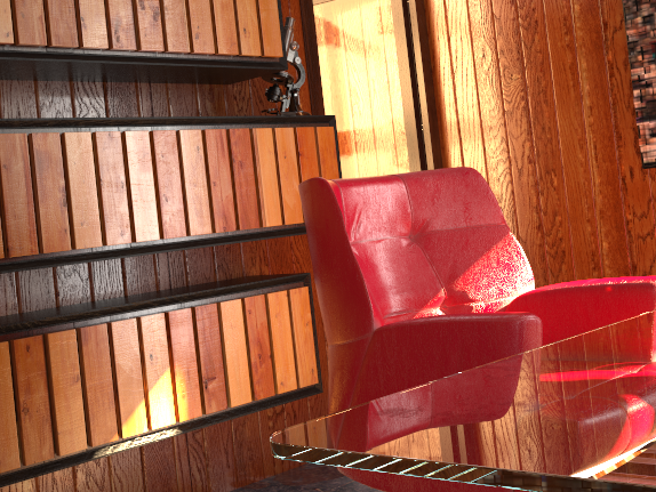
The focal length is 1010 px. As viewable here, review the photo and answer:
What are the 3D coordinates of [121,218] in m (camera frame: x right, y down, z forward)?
(-0.56, -0.08, 2.78)

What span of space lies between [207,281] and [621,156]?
1.59 metres

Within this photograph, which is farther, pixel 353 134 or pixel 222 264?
pixel 353 134

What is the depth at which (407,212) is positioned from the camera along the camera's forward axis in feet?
8.13

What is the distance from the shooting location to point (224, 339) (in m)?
3.02

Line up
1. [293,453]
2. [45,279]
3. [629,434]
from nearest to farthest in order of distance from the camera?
1. [629,434]
2. [293,453]
3. [45,279]

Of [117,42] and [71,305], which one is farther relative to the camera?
[71,305]

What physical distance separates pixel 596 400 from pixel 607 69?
2.81 m

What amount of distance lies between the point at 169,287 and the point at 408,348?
4.82 ft

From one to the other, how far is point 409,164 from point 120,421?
1994mm

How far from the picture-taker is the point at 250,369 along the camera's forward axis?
3092 millimetres

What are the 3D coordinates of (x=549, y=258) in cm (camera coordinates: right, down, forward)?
(87, 5, 398)

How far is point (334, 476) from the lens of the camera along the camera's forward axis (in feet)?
11.3

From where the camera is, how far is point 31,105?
2958mm

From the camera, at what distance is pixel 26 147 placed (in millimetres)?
2592

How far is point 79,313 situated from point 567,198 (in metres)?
2.01

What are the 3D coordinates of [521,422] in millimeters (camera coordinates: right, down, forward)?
(203, 185, 1073)

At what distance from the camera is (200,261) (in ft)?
11.1

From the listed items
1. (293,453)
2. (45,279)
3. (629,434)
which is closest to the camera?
(629,434)

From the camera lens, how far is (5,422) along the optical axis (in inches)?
99.3

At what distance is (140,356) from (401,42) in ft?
6.82

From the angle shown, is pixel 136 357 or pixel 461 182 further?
pixel 136 357

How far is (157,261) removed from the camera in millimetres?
3248
